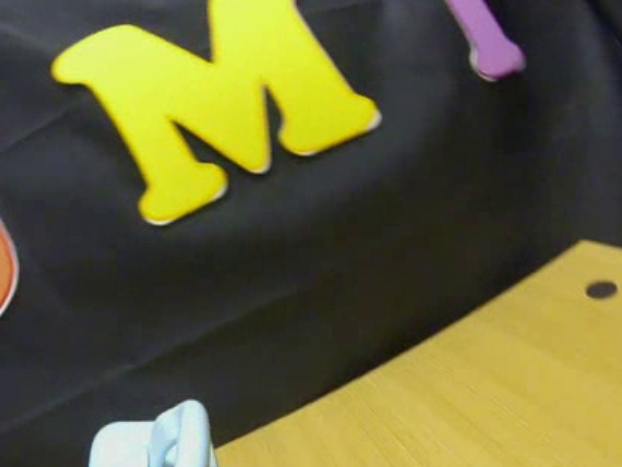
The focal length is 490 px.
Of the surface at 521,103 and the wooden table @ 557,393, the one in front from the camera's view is the wooden table @ 557,393.
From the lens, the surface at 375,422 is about 56 cm away.
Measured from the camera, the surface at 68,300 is 54 cm away.
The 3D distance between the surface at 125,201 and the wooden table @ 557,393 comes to 59 cm.
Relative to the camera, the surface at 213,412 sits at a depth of 61 cm.
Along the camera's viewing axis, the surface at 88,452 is 54 cm out.
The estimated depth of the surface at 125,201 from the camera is 56 cm.
